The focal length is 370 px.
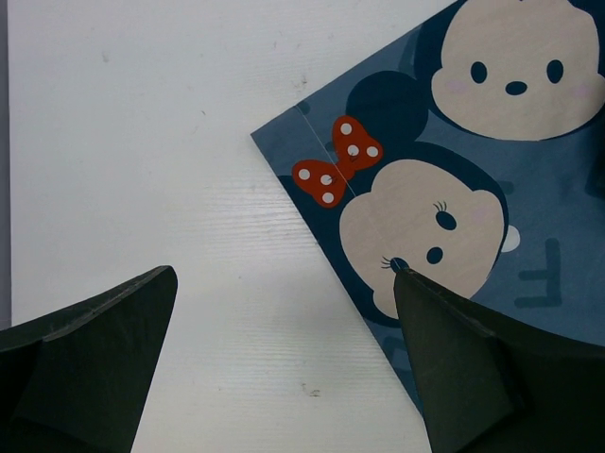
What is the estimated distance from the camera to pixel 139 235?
338 millimetres

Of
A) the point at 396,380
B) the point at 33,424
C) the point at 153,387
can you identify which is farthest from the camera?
the point at 153,387

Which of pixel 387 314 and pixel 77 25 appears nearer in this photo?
pixel 387 314

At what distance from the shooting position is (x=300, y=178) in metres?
0.32

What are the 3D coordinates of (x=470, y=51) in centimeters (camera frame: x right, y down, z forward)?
(14.7, -15.5, 31.4)

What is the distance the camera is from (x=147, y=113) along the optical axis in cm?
34.1

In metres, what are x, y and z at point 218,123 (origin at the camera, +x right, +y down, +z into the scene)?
(-0.072, -0.099, 0.334)

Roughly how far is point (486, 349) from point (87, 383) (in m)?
0.09

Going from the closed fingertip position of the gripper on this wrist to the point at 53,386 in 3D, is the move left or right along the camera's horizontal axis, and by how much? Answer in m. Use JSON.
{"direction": "left", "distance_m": 0.046}

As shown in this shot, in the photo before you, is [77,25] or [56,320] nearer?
[56,320]

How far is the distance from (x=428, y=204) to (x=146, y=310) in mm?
254

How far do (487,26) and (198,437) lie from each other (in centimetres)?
43.9

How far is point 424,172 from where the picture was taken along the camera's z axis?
0.31 meters

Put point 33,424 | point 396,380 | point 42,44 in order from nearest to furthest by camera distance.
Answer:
point 33,424 < point 396,380 < point 42,44

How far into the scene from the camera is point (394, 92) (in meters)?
0.32

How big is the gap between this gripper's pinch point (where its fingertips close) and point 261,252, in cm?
17.9

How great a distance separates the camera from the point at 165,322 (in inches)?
5.51

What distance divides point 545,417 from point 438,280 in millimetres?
259

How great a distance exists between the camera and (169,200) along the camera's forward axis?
33.6cm

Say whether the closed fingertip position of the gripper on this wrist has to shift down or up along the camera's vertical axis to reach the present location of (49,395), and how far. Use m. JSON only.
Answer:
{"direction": "down", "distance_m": 0.017}

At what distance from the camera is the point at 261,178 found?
0.33m

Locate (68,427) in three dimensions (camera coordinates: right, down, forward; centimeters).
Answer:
(-5.1, 4.4, 8.1)

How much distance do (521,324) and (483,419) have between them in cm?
2.4

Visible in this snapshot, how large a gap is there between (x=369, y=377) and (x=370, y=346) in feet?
0.09

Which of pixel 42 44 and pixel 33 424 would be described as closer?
pixel 33 424

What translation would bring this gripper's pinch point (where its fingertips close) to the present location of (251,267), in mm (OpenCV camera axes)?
(-36, 14, 177)

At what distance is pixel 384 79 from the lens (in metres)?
0.32
